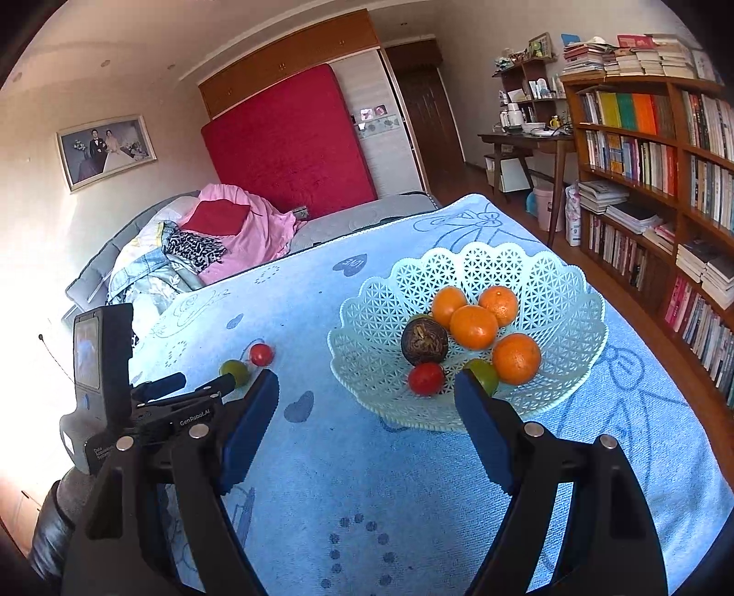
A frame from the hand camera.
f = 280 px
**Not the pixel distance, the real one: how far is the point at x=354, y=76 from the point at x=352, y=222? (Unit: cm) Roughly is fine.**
~213 cm

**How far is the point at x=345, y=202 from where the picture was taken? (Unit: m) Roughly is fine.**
~3.02 m

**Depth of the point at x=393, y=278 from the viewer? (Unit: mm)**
~287 mm

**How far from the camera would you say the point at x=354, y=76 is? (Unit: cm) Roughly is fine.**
~251 cm

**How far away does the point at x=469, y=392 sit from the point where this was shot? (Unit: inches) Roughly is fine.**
~4 in

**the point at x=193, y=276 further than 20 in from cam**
yes

